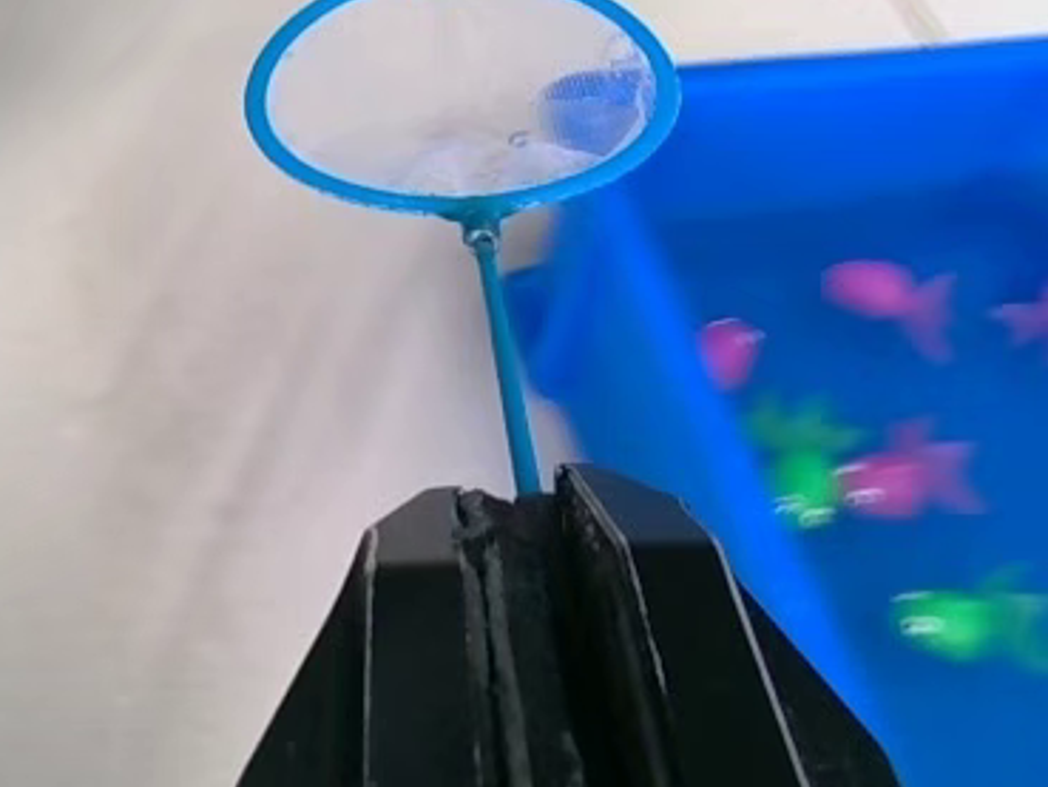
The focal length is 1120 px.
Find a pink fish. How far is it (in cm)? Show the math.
Position in the image: (870, 288)
Endpoints: (825, 293), (948, 318)
Apparent span = √((948 - 825)² + (318 - 293)²) = 126 px
Actual span ≈ 3.8 cm
Depth = focal length · actual span / apparent span = 1120 · 3.8 / 126 = 33.8 cm
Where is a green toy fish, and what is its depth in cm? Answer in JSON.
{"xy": [989, 620], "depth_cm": 26.8}
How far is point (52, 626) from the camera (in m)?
0.27
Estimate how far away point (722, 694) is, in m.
0.07
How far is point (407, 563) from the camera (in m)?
0.07
